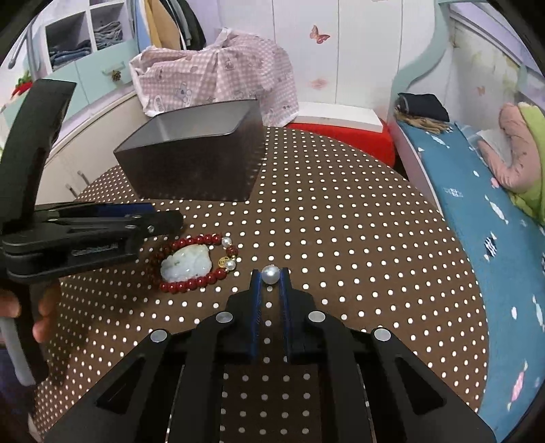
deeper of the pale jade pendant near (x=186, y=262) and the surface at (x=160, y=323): The pale jade pendant near (x=186, y=262)
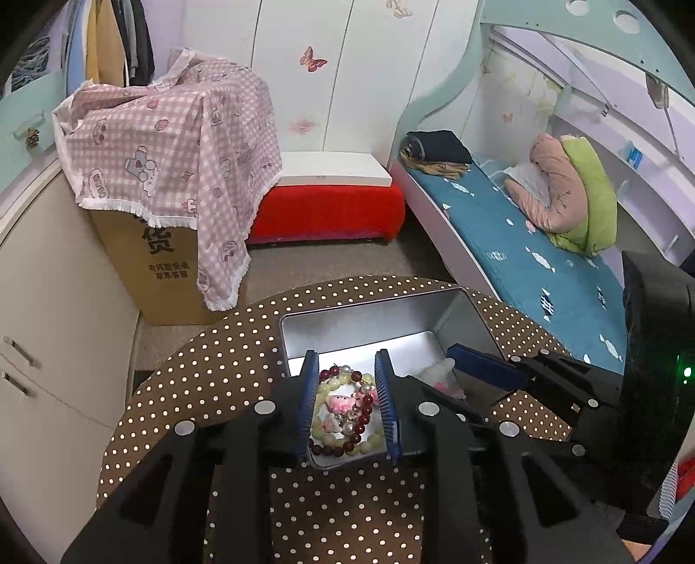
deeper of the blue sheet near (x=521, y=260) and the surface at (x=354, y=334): The blue sheet near (x=521, y=260)
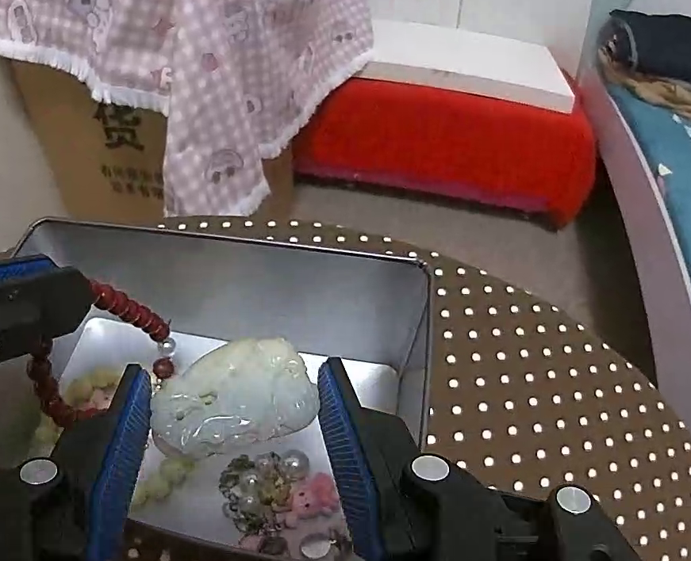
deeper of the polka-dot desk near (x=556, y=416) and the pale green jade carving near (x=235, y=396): The polka-dot desk
